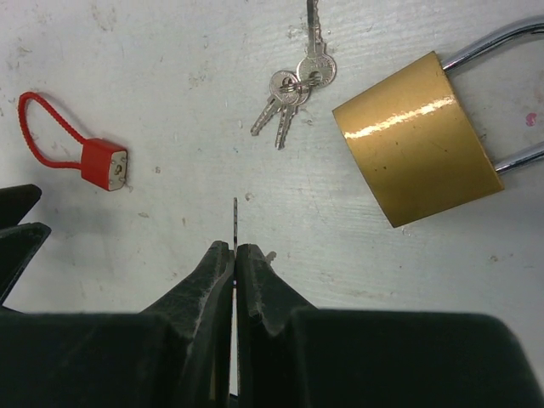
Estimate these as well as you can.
Relative to the camera, pixel x=280, y=246 sits at a depth of 24.0 cm.
Checking pixel x=501, y=21 against pixel x=444, y=293, the one with less depth is pixel x=501, y=21.
Seen from the camera, pixel x=488, y=104 lies at a depth of 16.8 cm.
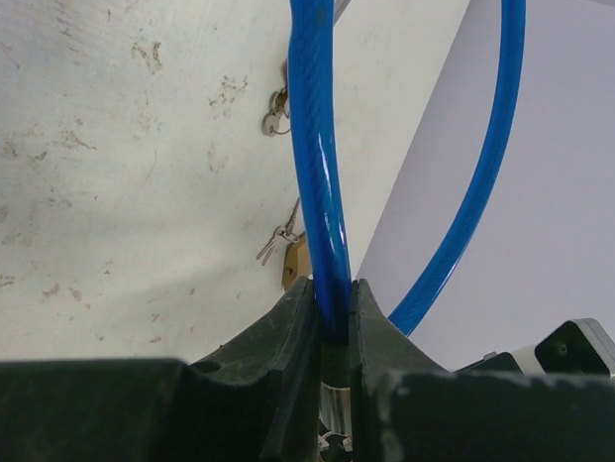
Relative to the camera, pixel x=103, y=54 sits at a depth of 21.0 cm.
Checking pixel x=584, y=195 against pixel x=51, y=185, the one with less depth is pixel x=51, y=185.
Seen from the camera, pixel x=199, y=74 lies at a depth of 26.6 cm.
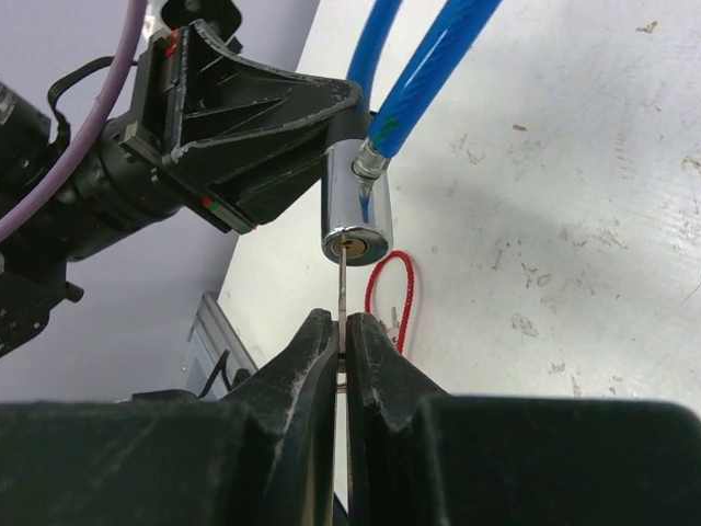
Relative to the camera, pixel x=676, y=91 sits at a depth of 25.9 cm.
Checking pixel x=328, y=147 against pixel x=57, y=293, the one with less depth is pixel x=328, y=147.
Seen from the camera, pixel x=681, y=136 lies at a depth of 25.4 cm.
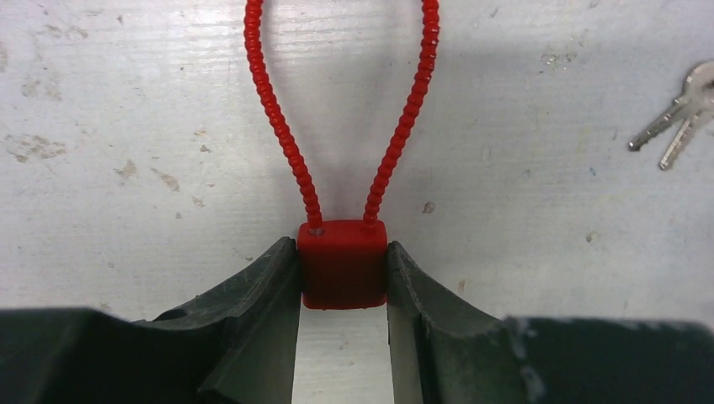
Relative to the camera, pixel x=322, y=201 sits at a depth of 15.3 cm.
Seen from the camera, pixel x=631, y=204 lies at a depth of 15.9 cm.
